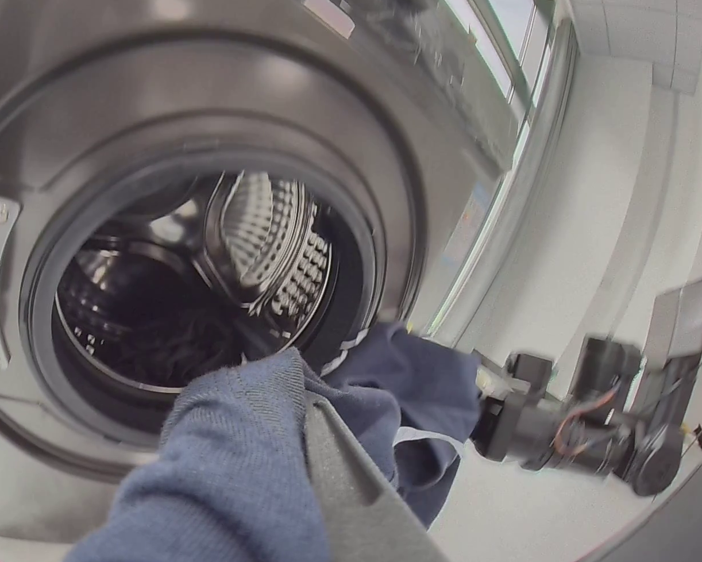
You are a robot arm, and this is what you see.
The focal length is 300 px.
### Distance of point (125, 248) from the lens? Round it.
0.38 metres

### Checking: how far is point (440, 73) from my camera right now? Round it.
0.23 metres

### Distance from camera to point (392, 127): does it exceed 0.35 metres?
no

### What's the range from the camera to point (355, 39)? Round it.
0.17 metres

